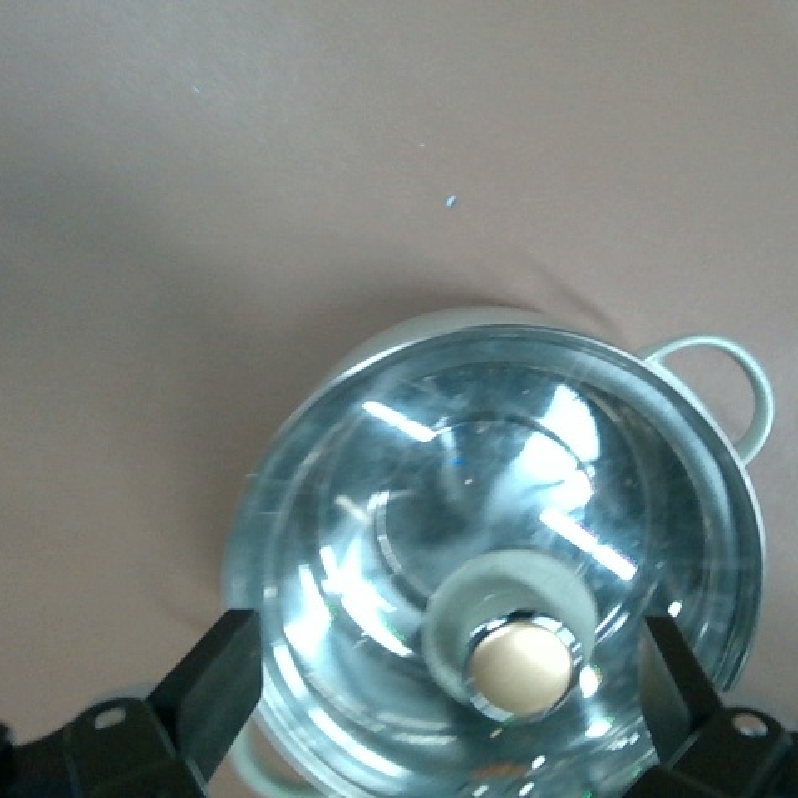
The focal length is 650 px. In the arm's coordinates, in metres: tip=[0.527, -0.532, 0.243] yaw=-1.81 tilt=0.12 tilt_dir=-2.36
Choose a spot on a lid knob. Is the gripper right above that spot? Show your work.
Lid knob: at (521, 665)
Going straight down, the gripper lands at: (438, 464)
Error right in the image ≈ 0.025 m
Error up in the image ≈ -0.035 m
Image right, in the arm's axes = (cos(yaw), sin(yaw)) = (cos(-1.81), sin(-1.81)) = (-0.237, -0.972)
Image up, in the arm's axes = (-sin(yaw), cos(yaw)) = (0.972, -0.237)
Move = error right × image right + error up × image up = 0.025 × (-0.237, -0.972) + (-0.035) × (0.972, -0.237) = (-0.040, -0.016) m
Target = tip + move = (0.527, -0.532) + (-0.040, -0.016) = (0.487, -0.548) m
Length of the move = √((-0.040)² + (-0.016)²) = 0.043 m
Lined up (within 0.02 m)? 0.043 ≥ 0.02, so no
